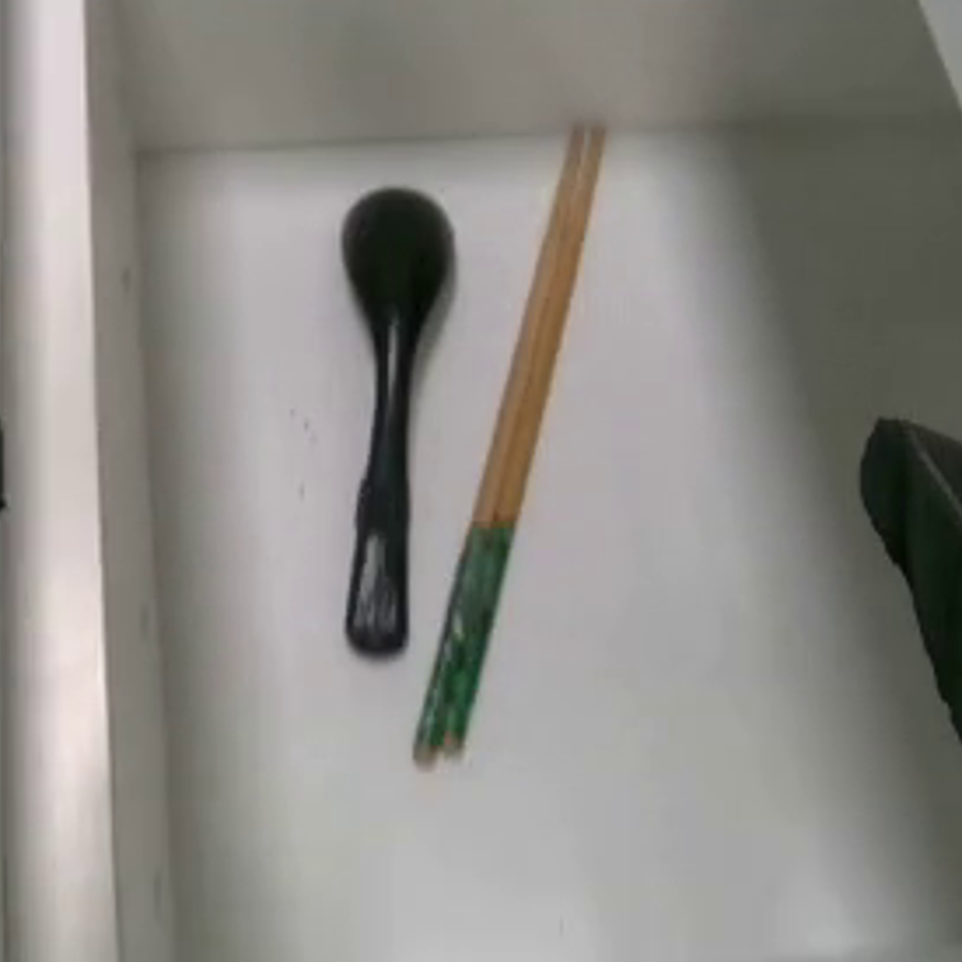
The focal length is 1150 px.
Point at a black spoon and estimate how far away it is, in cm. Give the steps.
Location: (397, 222)
Edges: (398, 190), (398, 648)
Apparent size = 648 - 190 = 458 px
Real size: about 15.3 cm
Distance = focal length * real size / apparent size = 1150 * 15.3 / 458 = 38.4 cm
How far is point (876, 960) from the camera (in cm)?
31.9
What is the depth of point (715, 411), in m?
0.39
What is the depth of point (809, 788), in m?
0.34
